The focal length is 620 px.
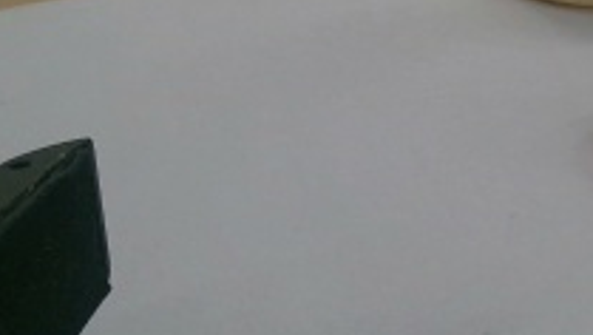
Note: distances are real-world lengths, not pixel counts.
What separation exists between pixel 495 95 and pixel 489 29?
0.074m

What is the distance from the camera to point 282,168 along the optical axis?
23.6cm

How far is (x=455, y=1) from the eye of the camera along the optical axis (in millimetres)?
365

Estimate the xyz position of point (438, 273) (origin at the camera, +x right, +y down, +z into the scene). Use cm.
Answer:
(4.3, 3.2, 18.5)

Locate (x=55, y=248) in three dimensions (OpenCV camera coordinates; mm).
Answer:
(-31, 11, 83)

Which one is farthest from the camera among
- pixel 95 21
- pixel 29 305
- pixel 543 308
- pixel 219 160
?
pixel 95 21

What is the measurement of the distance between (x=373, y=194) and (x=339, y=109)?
0.209 feet

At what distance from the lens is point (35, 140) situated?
26.5 cm

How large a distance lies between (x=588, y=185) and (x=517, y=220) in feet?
0.113

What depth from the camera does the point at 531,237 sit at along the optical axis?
0.195 m

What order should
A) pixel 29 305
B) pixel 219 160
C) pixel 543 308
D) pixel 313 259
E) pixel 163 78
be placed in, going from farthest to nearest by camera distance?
pixel 163 78 > pixel 219 160 > pixel 313 259 > pixel 543 308 > pixel 29 305

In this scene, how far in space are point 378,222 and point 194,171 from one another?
7.6 cm

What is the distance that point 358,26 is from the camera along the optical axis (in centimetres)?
34.5

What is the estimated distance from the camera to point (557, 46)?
0.309 meters

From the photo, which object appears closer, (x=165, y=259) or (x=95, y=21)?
(x=165, y=259)

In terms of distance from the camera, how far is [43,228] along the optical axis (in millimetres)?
80

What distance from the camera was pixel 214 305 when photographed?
0.181 m

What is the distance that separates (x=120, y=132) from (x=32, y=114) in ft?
0.158

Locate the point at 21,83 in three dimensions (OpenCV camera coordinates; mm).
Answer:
(-136, -42, 313)

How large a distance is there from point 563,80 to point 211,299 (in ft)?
0.637

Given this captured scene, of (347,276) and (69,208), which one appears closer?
(69,208)

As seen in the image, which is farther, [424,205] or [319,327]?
[424,205]

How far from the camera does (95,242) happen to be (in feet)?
0.311
